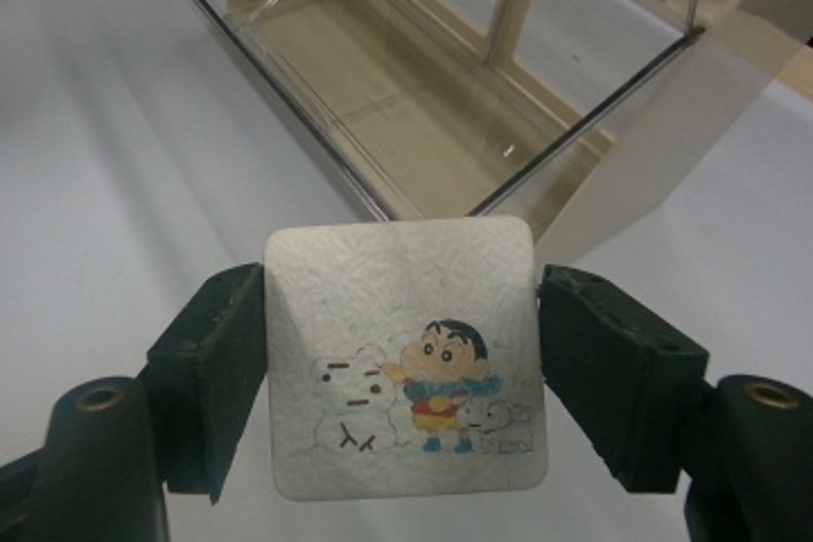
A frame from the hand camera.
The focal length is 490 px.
Query: Report the depth value at the cartoon coaster. Answer in cm. Answer in JSON.
Result: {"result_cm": 8.3}
Query: Could you tell me whether the cartoon coaster would fit into a gap 2.7 cm wide? Answer in JSON.
Result: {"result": false}
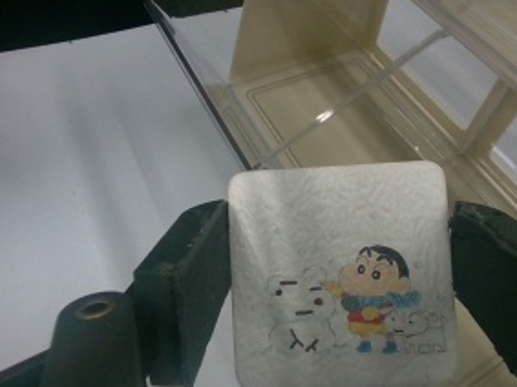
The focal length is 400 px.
Query: Report the depth value at the cartoon coaster. Answer in cm. Answer in JSON.
Result: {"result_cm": 8.4}
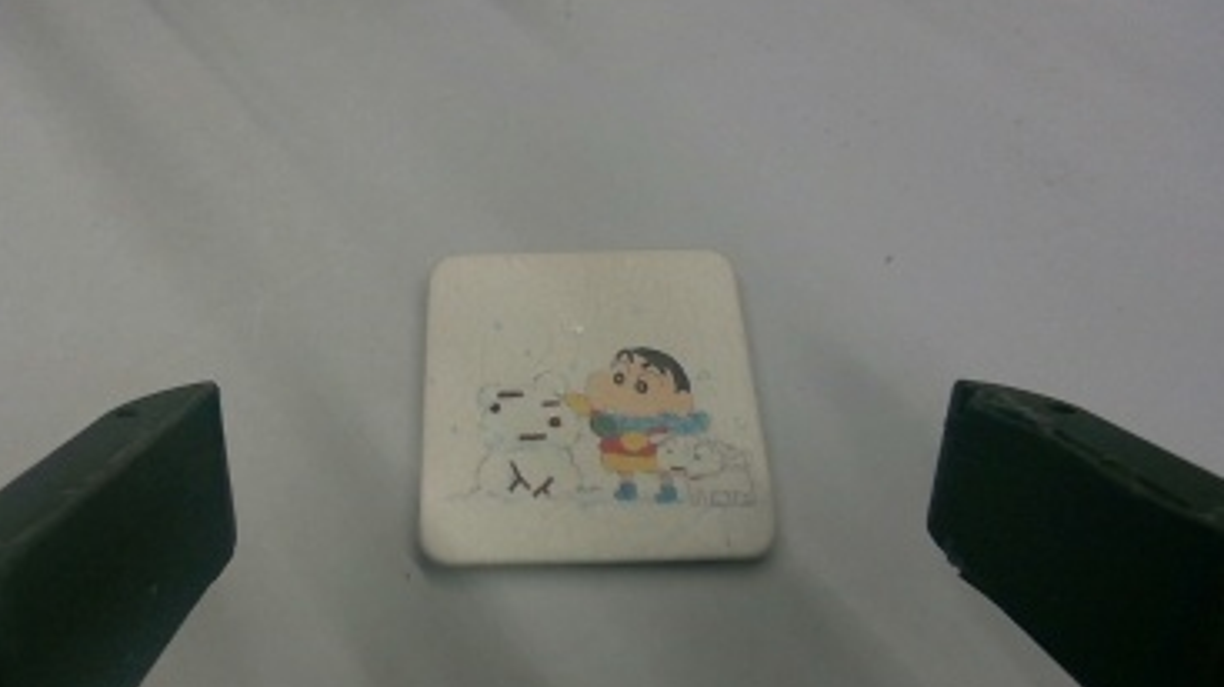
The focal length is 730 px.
Query: Report the depth value at the cartoon coaster. Answer in cm. Answer in JSON.
Result: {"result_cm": 12.4}
